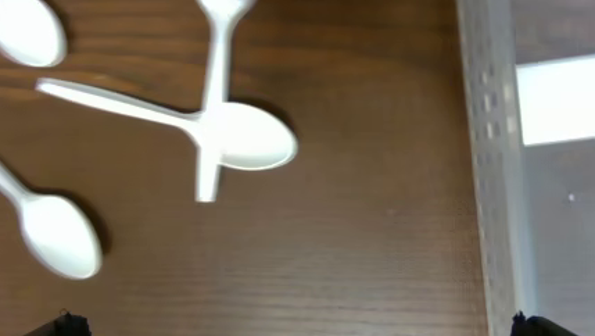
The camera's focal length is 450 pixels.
sensor-to-spoons located at (228,139) distance (inches) ... 10
pixel (499,34) camera depth (inches) ... 9
sensor-to-pixel (337,275) distance (inches) ... 11
camera-to-pixel (379,240) distance (inches) ... 10
